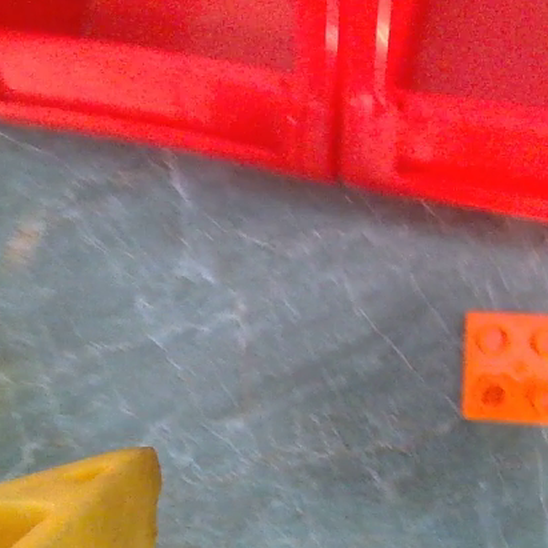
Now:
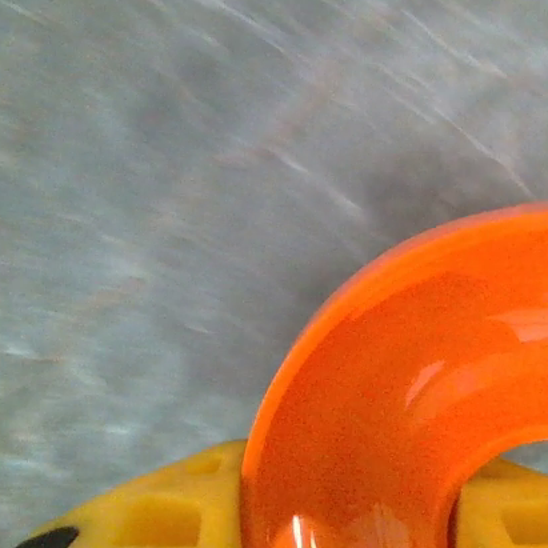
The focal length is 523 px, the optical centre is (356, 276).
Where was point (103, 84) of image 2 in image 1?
[491, 484]
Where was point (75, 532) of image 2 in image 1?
on the gripper
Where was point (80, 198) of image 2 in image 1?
out of view
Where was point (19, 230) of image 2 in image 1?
out of view
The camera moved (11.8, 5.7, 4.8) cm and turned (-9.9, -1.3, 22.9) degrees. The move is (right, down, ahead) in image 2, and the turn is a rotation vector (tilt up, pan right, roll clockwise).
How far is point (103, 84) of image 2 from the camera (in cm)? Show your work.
Same point in image 1: (491, 484)
Lens distortion: small
Corrected for the turn = (491, 484) rotated by (9.9, 1.3, -22.9) degrees = (548, 321)
Parallax in x = 548 - 103 = 445 px
Pixels from centre = 548 - 356 = 192 px
Depth = (focal length * move right - pixels from centre * move ahead) / parallax = (523 * 11.8 - 192 * 4.8) / 445 = (6171.4 - 921.6) / 445 = 5249.8 / 445 = 11.8 cm
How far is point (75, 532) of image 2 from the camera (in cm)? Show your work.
Same point in image 1: it moves with the camera, so can't triangulate
Estimated depth ~ 6.3 cm
